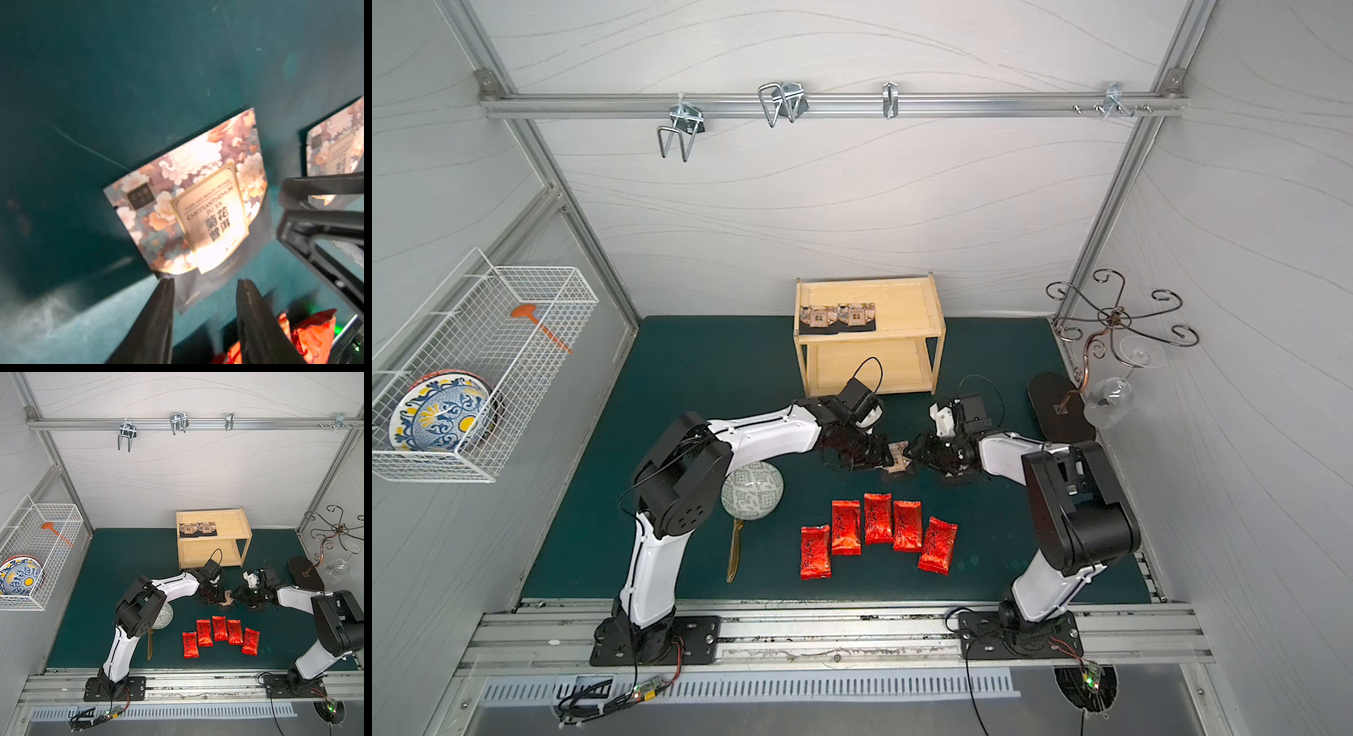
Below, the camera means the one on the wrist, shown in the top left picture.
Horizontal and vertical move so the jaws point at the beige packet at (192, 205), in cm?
0.7 cm left; 3.0 cm up
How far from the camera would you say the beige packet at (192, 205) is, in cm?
10.3 cm
